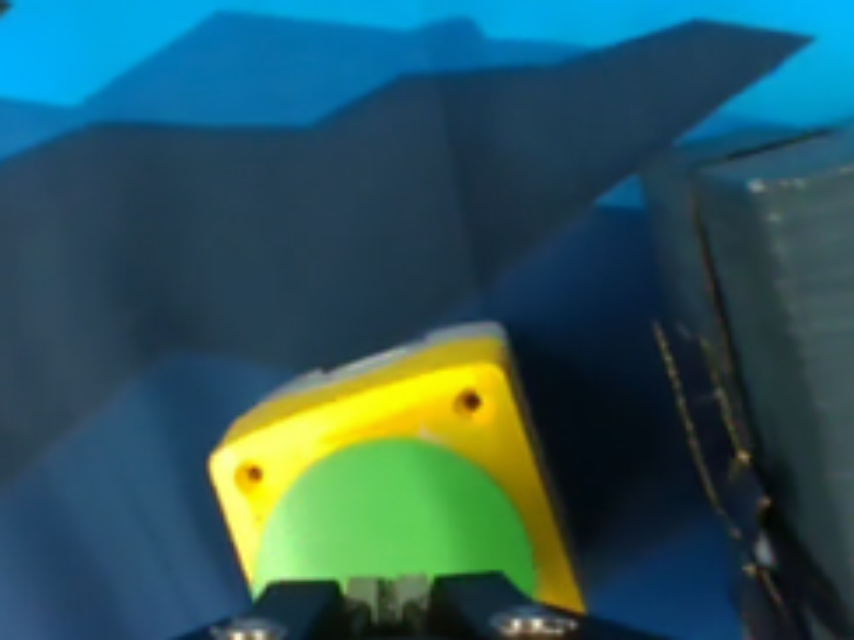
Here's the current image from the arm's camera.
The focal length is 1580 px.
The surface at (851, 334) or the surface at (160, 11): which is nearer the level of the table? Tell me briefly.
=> The surface at (160, 11) is lower.
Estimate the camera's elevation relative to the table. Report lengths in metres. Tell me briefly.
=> The camera is at 0.411 metres.
